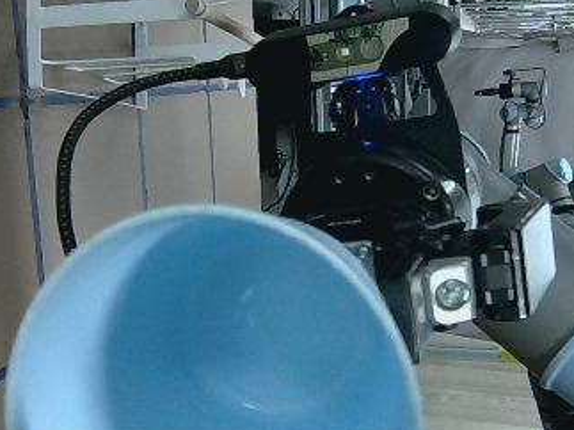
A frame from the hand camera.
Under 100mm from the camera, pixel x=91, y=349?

no

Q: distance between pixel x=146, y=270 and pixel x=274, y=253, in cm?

That's roughly 3.4cm.

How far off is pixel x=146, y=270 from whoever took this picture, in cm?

I'd say 18.0cm.

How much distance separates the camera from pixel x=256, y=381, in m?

0.206m from the camera.

